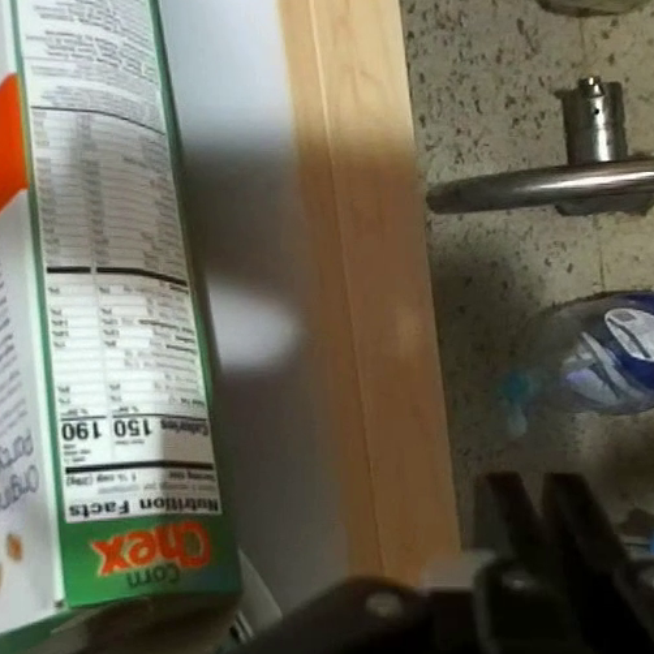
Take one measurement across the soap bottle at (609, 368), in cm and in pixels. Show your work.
Actual size ≈ 11.3 cm
Edge pixels: (596, 296), (618, 414)
Apparent size = √((618 − 596)² + (414 − 296)²) = 120 px
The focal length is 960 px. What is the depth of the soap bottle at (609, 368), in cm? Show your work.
Distance = focal length × actual size / apparent size = 960 × 11.3 / 120 = 90.4 cm
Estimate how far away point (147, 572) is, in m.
0.28
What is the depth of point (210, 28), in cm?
36.7
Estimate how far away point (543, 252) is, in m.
0.93
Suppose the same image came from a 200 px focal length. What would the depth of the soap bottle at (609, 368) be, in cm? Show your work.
Distance = focal length × actual size / apparent size = 200 × 11.3 / 120 = 18.8 cm
